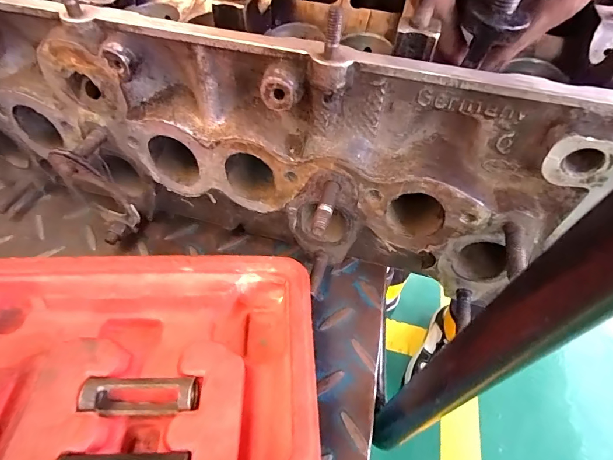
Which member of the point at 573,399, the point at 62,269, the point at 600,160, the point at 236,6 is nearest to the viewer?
the point at 600,160

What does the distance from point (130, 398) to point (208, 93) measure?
5.87 inches

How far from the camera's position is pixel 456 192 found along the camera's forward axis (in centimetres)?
17.2

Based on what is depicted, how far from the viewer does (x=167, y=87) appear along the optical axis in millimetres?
196

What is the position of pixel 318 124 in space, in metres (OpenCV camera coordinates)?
(0.005, -0.048, 0.172)

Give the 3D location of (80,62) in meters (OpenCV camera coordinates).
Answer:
(-0.104, -0.077, 0.169)

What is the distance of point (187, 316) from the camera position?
201mm

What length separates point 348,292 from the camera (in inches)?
9.27

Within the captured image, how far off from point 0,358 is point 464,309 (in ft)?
0.816

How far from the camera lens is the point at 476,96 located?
0.150m

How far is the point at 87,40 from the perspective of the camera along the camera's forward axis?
164 millimetres

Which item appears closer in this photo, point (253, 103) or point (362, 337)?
point (253, 103)

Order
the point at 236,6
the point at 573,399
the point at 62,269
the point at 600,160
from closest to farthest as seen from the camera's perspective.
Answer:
1. the point at 600,160
2. the point at 236,6
3. the point at 62,269
4. the point at 573,399

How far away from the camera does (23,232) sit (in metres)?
0.252

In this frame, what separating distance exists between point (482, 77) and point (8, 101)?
24.2 cm

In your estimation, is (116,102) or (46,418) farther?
(116,102)

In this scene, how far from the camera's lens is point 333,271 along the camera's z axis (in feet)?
0.803

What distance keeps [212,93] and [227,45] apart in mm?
27

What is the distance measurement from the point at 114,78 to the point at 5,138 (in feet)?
0.449

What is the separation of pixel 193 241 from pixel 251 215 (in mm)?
45

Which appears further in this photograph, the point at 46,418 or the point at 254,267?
the point at 254,267

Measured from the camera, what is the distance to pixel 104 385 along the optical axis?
0.163 metres

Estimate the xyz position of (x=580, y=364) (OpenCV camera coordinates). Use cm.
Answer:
(68.9, 33.8, 96.2)
